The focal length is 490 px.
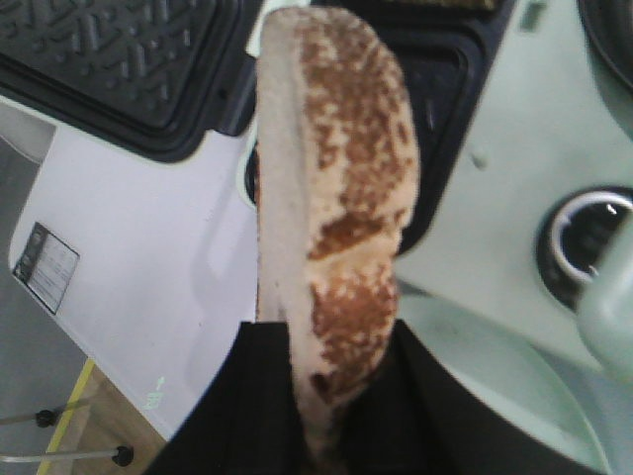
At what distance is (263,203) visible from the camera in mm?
122

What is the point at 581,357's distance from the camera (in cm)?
18.4

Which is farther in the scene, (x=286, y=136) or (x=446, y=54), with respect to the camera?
(x=446, y=54)

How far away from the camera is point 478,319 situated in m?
0.211

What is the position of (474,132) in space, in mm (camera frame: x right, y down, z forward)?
(75, -44, 230)

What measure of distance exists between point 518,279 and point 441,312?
2.67 inches

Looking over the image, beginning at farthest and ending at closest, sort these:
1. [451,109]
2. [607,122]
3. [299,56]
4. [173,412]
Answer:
[173,412] > [451,109] > [607,122] > [299,56]

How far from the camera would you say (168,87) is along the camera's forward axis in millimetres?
296

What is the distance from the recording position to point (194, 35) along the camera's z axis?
0.979 ft

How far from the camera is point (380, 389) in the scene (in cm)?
9.0

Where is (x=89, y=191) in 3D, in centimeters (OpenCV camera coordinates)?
(-24.4, -3.8, 53.4)

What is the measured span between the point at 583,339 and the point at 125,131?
0.824ft

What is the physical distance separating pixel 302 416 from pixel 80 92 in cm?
24.0

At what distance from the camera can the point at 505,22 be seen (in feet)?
0.761

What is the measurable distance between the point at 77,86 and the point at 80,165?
1.059 ft

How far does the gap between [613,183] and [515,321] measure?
0.214ft

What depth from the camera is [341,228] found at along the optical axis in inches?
2.94

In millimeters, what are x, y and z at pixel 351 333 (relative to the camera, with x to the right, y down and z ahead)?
(6, 18, 83)

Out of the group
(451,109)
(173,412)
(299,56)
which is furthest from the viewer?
(173,412)

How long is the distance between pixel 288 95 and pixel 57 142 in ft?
2.016

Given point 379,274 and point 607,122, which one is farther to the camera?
point 607,122

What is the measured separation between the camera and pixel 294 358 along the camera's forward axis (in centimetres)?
9.4

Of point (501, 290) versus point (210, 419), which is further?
point (501, 290)
